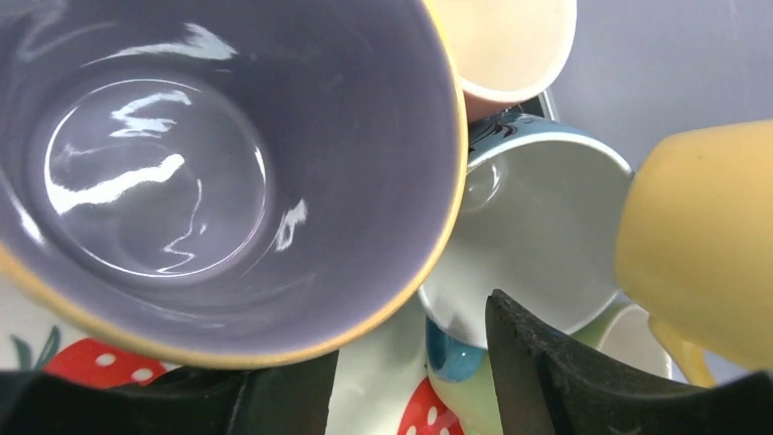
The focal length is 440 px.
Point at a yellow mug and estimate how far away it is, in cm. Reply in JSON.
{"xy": [733, 264], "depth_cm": 11.0}
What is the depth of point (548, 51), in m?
0.14
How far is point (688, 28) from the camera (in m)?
0.29
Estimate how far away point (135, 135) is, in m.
0.15
